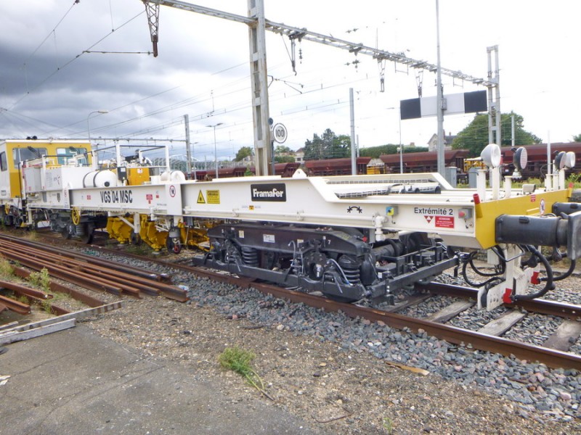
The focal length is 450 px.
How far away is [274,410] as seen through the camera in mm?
3379

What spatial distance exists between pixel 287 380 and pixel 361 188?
2620 millimetres

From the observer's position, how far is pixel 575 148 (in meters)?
21.9

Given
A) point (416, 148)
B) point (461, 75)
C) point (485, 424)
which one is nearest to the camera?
point (485, 424)

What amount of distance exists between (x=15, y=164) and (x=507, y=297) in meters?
15.5

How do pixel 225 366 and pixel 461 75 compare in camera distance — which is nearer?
pixel 225 366

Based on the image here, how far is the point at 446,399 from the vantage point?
3482mm

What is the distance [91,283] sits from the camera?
741cm

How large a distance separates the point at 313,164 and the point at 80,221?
813 inches

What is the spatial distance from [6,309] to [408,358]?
5.34 m

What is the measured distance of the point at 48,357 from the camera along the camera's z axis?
4.48 metres

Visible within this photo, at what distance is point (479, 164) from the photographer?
78.1 feet

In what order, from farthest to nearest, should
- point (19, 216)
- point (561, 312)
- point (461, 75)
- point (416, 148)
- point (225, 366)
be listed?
1. point (416, 148)
2. point (461, 75)
3. point (19, 216)
4. point (561, 312)
5. point (225, 366)

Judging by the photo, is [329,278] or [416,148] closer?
[329,278]

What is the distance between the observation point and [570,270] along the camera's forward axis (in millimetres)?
4566

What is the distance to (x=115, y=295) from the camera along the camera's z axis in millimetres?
6906

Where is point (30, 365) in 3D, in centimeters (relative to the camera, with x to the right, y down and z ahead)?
(-249, 142, 431)

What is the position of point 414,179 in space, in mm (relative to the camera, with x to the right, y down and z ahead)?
(1816, -559, 6586)

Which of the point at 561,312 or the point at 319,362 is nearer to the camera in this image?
the point at 319,362

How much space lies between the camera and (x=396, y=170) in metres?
28.5

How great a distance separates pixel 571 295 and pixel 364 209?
134 inches

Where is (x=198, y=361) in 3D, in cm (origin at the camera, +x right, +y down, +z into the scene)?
(-88, 138, 429)

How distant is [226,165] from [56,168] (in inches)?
1999
